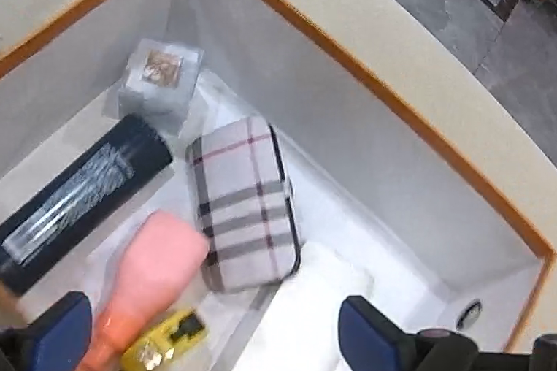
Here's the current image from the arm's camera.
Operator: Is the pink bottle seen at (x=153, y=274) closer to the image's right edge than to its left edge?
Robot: no
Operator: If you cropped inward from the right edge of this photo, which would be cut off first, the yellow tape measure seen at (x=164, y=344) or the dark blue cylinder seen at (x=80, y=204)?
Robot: the yellow tape measure
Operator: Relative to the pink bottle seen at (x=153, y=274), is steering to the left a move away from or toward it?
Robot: toward
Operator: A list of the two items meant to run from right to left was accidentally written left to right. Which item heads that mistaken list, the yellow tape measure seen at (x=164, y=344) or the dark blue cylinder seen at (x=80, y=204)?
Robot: the dark blue cylinder
